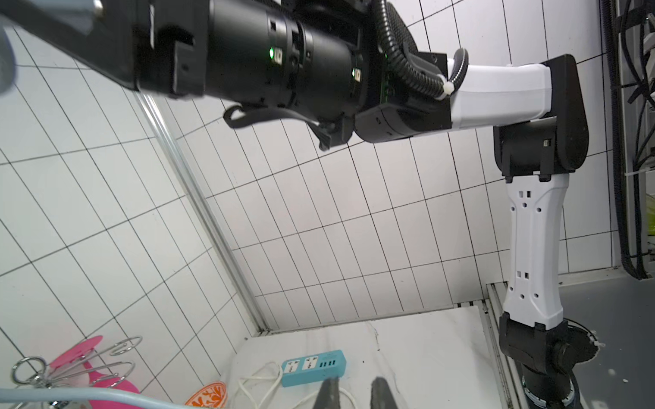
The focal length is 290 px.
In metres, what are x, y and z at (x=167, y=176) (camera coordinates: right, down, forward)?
(-0.414, -0.065, 0.799)

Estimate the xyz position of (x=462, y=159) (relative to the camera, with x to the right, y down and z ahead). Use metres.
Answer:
(0.293, -0.089, 0.617)

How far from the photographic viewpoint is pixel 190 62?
0.146m

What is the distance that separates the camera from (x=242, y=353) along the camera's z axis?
81.1 centimetres

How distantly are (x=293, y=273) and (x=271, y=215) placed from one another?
174mm

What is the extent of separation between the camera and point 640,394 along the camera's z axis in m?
0.365

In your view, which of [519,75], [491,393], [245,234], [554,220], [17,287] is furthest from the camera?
[245,234]

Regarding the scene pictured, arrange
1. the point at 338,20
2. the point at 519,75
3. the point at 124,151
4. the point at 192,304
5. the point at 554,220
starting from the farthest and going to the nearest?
1. the point at 192,304
2. the point at 124,151
3. the point at 554,220
4. the point at 519,75
5. the point at 338,20

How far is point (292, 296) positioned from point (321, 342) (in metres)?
0.185

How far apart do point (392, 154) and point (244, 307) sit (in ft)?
2.092

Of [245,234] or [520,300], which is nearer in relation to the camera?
[520,300]

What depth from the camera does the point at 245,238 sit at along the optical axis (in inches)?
33.59

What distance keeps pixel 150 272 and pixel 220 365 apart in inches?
12.03

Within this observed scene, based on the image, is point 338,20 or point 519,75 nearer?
point 338,20

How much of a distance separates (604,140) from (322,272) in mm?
680

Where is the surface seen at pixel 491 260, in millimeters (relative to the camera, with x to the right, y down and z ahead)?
(397, 126, 666)

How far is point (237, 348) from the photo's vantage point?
0.848 meters

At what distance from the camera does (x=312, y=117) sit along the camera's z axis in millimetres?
220

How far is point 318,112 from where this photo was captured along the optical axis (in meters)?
0.214

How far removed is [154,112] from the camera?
78.0cm

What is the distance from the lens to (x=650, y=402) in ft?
1.157

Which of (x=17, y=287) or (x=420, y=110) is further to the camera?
(x=17, y=287)

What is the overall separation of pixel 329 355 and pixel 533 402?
38.5 centimetres
